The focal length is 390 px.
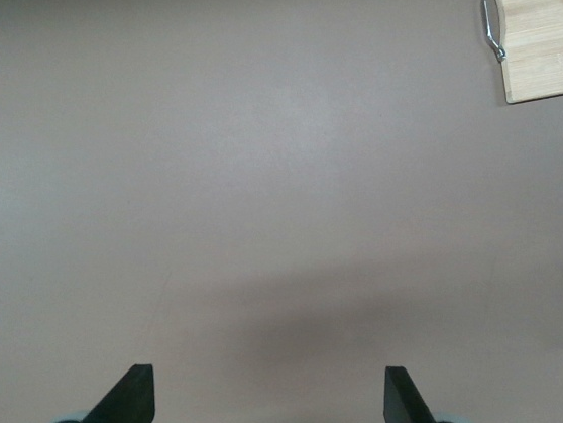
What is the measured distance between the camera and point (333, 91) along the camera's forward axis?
0.56m

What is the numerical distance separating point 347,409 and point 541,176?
454 mm

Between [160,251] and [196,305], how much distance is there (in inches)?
3.85

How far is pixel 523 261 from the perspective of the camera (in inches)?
22.09

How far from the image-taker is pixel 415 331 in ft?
1.90

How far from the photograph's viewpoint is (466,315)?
572 millimetres

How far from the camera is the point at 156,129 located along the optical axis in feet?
1.92

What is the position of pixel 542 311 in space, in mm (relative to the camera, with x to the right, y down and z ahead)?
(392, 150, 563)

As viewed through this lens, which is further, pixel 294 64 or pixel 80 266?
pixel 80 266

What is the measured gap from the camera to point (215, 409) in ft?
1.99

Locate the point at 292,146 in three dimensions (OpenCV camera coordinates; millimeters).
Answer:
(16, -94, 574)

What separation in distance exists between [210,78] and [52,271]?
1.252ft

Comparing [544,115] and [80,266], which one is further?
[80,266]

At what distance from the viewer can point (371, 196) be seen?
0.57 m

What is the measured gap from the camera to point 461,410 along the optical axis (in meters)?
0.58

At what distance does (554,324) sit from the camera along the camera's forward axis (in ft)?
1.85

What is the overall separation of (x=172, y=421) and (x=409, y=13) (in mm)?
711

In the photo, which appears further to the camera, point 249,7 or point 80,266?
point 80,266

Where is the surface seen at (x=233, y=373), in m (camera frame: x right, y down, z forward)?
(-0.075, 0.252, 0.602)

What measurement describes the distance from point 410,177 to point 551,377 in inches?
14.84

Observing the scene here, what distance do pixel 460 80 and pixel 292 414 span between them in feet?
1.84
